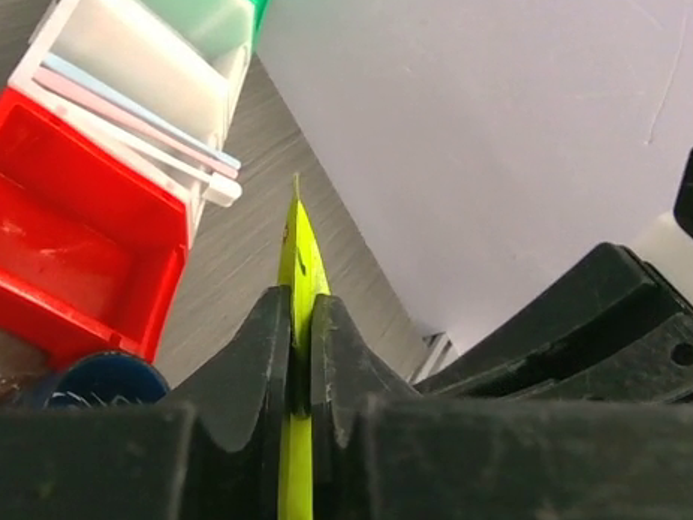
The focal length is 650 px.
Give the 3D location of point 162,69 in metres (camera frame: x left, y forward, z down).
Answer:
(0.148, 0.502, -0.152)

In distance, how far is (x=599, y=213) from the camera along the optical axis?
2.179ft

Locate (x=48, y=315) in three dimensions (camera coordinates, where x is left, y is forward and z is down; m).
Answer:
(0.171, 0.362, 0.032)

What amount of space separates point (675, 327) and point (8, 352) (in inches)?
14.97

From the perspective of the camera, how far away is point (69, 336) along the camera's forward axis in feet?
1.276

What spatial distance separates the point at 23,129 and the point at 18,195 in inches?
2.49

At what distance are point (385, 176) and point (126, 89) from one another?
12.66 inches

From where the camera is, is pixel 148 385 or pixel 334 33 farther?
pixel 334 33

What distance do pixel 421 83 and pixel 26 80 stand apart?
1.340ft

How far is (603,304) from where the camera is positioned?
0.760 feet

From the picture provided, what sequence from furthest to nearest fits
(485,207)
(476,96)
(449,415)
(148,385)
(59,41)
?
(485,207)
(476,96)
(59,41)
(148,385)
(449,415)

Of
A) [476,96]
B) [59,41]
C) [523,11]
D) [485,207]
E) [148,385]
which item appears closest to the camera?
[148,385]

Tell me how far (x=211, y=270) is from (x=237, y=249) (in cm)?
4.0

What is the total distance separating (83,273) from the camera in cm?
46.4

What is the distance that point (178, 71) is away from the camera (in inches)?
19.74

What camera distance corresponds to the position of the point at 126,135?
486 millimetres

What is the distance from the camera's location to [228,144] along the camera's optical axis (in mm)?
626

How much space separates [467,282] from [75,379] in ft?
1.632

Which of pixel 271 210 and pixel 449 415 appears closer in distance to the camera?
pixel 449 415

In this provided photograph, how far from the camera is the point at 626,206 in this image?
0.650 m

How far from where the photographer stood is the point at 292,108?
752 mm

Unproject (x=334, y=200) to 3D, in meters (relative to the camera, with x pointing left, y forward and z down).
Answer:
(0.015, 0.738, -0.069)

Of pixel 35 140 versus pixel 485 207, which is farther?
pixel 485 207
